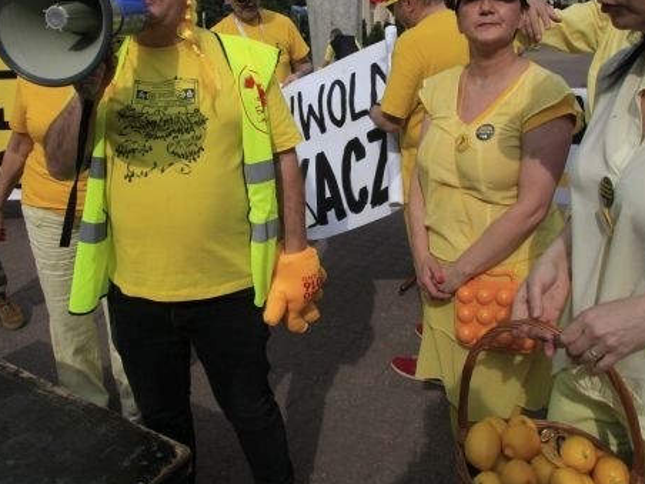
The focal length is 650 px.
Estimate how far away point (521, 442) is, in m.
1.42
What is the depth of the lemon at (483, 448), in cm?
145.1
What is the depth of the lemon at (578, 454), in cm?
134.5
